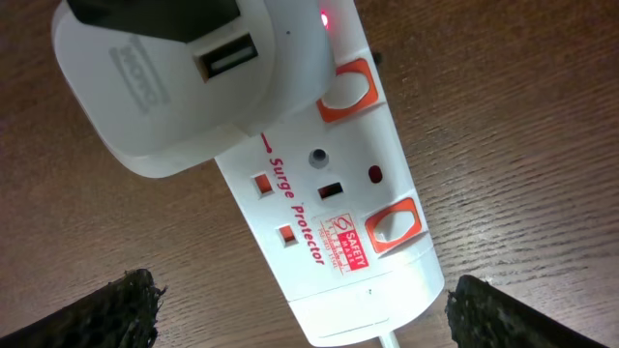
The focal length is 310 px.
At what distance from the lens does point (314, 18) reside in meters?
0.072

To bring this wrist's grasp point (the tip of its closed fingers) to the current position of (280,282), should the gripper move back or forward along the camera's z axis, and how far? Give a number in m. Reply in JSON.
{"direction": "forward", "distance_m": 0.035}

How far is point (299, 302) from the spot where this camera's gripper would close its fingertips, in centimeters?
4.2

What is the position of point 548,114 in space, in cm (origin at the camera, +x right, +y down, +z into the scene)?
(10.1, -2.4, 12.9)

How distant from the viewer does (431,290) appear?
13.0 centimetres

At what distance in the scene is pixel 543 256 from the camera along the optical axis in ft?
0.489

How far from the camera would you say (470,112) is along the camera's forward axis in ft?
0.427

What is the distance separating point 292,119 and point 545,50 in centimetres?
10.4

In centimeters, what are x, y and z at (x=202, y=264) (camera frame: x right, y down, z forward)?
(-5.3, 4.7, 15.9)

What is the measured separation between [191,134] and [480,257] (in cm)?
14.3

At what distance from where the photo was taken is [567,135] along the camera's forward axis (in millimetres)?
131

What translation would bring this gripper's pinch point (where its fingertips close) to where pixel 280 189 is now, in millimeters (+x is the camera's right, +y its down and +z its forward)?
(-9, -29, 21)

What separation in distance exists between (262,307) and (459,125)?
13.1 cm

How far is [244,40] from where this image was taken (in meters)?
0.069

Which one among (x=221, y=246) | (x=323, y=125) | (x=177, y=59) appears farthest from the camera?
(x=221, y=246)

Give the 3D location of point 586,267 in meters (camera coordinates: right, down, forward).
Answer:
(0.135, 0.046, 0.150)

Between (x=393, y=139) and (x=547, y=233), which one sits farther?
(x=547, y=233)

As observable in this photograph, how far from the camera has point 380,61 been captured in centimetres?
12.5

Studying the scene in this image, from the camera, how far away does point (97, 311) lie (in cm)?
7.0

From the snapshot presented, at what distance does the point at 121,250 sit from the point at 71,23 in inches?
4.82

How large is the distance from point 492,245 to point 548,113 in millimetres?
63

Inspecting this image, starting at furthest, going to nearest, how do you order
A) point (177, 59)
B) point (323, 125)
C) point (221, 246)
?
1. point (221, 246)
2. point (323, 125)
3. point (177, 59)

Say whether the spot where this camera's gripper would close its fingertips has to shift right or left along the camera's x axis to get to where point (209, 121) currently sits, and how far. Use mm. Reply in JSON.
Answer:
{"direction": "left", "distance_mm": 23}

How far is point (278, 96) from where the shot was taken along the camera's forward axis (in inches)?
2.92

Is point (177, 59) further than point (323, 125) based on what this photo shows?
No

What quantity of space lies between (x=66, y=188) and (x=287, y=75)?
0.457 feet
